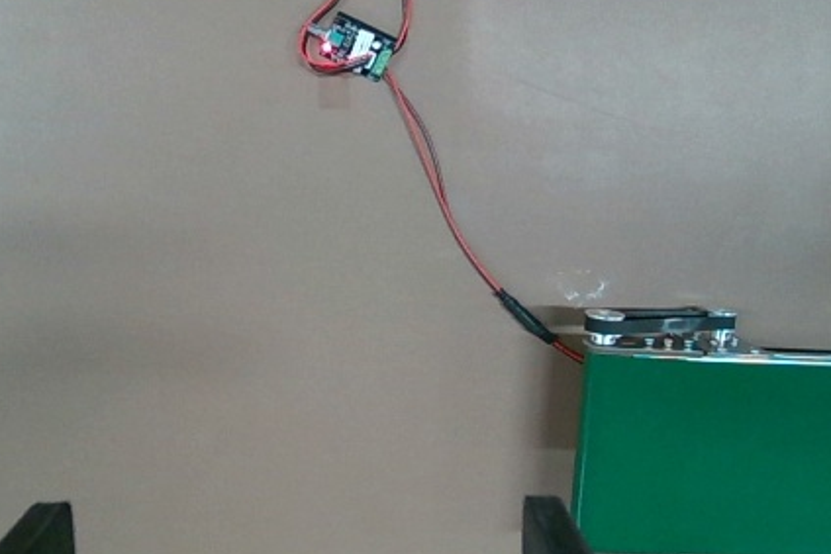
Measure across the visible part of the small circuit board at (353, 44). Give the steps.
True size ~ 4.8 cm
Edge pixels: (328, 32), (386, 60)
Size in the image = sqrt((386 - 328)**2 + (60 - 32)**2) = 64 px
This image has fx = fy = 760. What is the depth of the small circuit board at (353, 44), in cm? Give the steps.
Distance = focal length * true size / size in the image = 760 * 4.8 / 64 = 57.0 cm
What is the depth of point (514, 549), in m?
0.62
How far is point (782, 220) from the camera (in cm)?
59.5
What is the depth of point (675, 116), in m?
0.58
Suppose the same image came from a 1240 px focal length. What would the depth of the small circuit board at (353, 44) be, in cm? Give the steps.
Distance = focal length * true size / size in the image = 1240 * 4.8 / 64 = 93.0 cm
